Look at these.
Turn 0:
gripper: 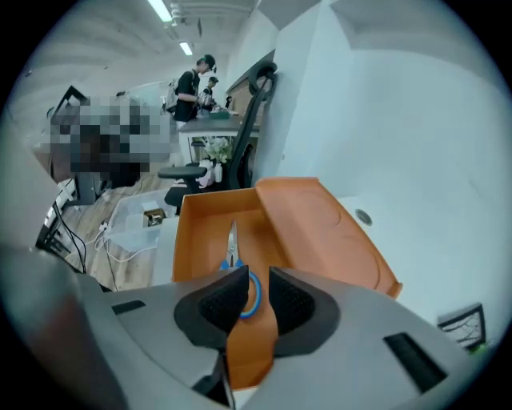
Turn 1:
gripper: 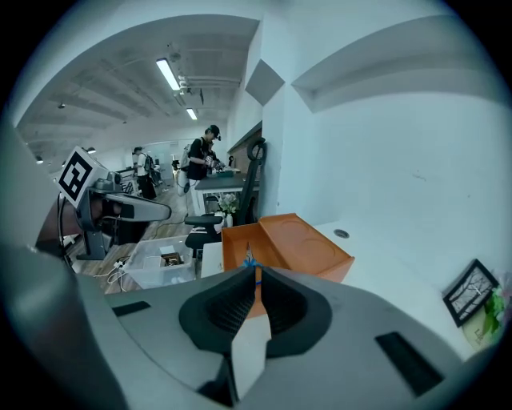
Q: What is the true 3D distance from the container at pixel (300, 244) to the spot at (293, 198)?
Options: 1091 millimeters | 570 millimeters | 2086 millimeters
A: 570 millimeters
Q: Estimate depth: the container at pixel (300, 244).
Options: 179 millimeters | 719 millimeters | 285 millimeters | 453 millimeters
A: 285 millimeters
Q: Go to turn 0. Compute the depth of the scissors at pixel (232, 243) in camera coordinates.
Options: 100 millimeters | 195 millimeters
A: 195 millimeters
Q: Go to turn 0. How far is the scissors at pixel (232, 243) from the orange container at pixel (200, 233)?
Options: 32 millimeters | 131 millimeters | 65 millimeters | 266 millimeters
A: 65 millimeters
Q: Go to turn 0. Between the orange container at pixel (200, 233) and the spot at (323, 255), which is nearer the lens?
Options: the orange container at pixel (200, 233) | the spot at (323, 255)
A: the spot at (323, 255)
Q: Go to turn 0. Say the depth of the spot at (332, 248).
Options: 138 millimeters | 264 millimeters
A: 138 millimeters
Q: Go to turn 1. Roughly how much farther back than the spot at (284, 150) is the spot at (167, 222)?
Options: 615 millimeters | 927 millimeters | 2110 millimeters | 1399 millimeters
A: 1399 millimeters
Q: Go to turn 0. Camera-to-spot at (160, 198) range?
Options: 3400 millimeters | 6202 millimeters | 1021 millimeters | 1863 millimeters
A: 1021 millimeters
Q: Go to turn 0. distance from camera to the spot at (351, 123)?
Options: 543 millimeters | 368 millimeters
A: 368 millimeters
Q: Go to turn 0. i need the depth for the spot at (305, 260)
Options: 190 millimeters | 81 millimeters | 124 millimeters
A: 124 millimeters
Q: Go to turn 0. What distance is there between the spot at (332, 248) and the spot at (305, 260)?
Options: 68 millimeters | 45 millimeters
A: 45 millimeters
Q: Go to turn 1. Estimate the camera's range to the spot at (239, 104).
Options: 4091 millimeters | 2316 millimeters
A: 2316 millimeters
